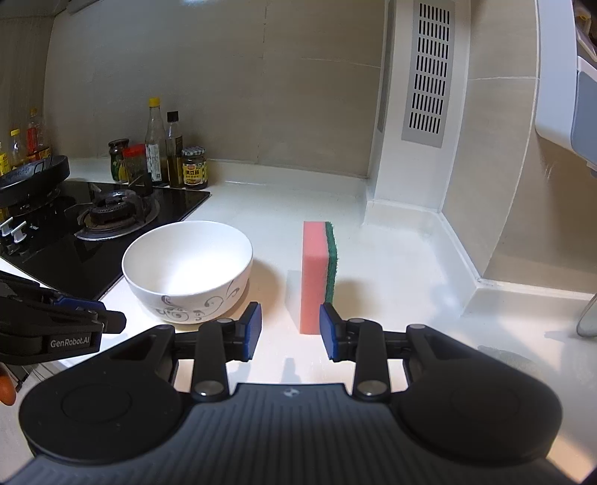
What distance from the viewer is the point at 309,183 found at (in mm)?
666

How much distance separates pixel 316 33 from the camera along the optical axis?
49.5 centimetres

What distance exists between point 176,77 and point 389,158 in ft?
1.804

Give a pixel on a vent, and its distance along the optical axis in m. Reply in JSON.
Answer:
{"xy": [417, 112], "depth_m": 0.444}

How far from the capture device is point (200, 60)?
0.531 meters

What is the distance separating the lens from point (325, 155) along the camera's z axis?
0.632 metres

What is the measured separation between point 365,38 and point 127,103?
639 mm

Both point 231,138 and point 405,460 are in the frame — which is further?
point 231,138

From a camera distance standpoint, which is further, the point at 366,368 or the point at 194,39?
the point at 194,39

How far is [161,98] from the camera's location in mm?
576

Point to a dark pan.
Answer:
(33, 178)

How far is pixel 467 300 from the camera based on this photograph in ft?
1.161

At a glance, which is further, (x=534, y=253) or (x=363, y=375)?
(x=534, y=253)

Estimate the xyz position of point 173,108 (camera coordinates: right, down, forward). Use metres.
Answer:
(-0.318, -0.360, 0.589)

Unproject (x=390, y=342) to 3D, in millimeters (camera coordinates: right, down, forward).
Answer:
(33, 34, 92)

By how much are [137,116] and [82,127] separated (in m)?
0.237

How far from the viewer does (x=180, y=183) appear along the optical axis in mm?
641

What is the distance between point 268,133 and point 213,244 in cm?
37.0

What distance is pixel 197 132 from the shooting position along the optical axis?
0.619 metres
